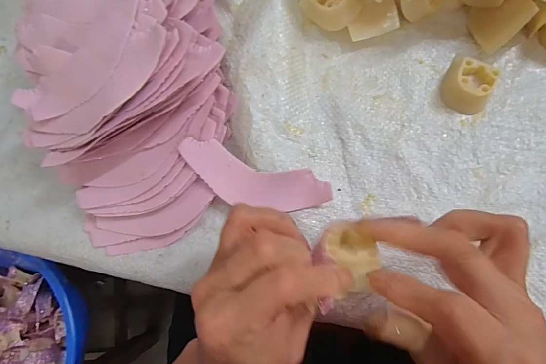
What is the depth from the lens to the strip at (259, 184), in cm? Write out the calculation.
Opposite edges: (178, 149), (332, 199)
Actual size across the view ≈ 12.0 cm
Size in pixels = √((332 − 178)² + (199 − 149)²) = 162 px
Focal length ≈ 330 px
Distance = focal length × actual size / size in pixels = 330 × 12.0 / 162 = 24.4 cm
